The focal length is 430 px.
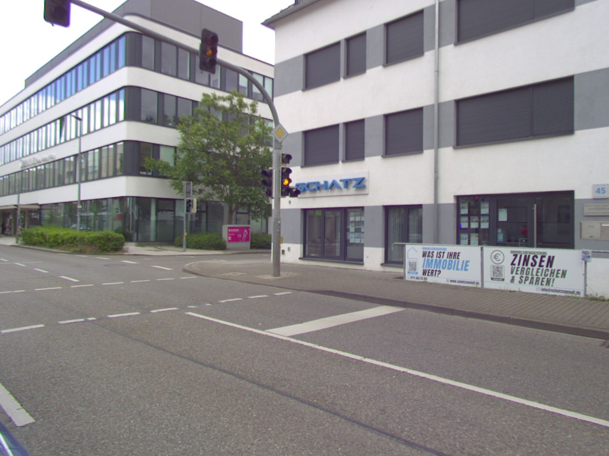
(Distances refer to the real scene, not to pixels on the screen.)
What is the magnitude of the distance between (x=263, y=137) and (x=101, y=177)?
1302 centimetres

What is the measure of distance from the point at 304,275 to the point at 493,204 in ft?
20.2

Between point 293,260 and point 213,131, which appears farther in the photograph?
point 213,131

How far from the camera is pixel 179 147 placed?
32.7 m

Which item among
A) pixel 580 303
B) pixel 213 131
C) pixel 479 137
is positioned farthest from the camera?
pixel 213 131

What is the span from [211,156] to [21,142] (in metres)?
32.6

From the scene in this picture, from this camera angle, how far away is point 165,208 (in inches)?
1484

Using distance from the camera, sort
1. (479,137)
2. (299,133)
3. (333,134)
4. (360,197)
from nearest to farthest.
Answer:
(479,137), (360,197), (333,134), (299,133)

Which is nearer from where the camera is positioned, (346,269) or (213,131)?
(346,269)

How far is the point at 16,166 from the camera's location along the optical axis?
5031 centimetres

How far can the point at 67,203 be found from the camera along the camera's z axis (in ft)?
125

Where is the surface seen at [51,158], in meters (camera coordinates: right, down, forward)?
(-23.01, -6.20, 41.61)

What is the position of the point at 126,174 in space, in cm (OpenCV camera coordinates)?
(-1207, -357, 3064)

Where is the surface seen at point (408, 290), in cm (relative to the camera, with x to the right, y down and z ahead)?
(251, 147, 1033)

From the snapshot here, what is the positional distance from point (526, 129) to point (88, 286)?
1179cm

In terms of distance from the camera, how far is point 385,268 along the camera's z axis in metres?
13.1

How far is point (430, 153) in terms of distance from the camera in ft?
38.8

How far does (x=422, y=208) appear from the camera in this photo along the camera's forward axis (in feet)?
39.3

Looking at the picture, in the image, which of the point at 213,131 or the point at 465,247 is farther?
the point at 213,131

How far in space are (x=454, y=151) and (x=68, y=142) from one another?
37.7 m

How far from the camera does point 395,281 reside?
1223 cm

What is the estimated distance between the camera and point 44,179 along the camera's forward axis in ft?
142

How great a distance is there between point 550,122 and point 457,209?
307 cm
